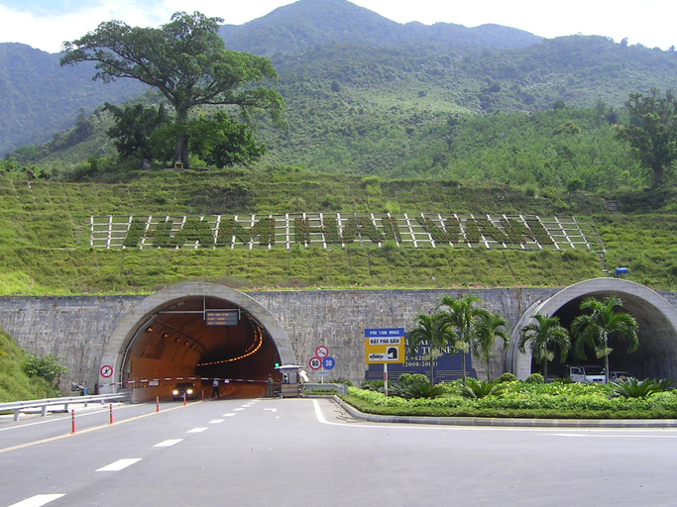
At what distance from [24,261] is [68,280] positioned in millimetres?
3949

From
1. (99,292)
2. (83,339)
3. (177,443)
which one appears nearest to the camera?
(177,443)

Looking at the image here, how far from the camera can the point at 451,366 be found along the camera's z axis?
123 feet

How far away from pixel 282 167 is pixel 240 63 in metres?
10.7

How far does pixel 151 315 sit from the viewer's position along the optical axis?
37526 mm

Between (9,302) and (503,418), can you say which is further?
(9,302)

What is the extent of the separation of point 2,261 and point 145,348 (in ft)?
43.0

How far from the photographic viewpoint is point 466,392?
23.9 m

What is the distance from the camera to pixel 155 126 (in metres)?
74.0

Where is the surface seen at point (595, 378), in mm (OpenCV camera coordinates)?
(13366, 6531, 39736)

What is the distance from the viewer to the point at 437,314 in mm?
36361

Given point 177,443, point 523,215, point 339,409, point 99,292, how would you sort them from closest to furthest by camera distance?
point 177,443 → point 339,409 → point 99,292 → point 523,215

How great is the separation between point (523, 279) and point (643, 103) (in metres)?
33.7

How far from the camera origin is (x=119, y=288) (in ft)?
151

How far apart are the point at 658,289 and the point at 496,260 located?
10.1 meters

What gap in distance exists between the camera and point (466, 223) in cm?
5794

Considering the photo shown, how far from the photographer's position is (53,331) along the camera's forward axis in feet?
123

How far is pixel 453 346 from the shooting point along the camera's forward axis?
113 feet

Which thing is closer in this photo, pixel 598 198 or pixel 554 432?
pixel 554 432

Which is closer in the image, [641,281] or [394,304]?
[394,304]

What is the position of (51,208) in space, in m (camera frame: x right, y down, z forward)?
(-22.13, -3.47, 57.85)

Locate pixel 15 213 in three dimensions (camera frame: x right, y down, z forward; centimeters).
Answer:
(-2360, -293, 5481)

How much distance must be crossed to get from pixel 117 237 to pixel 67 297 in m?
16.5
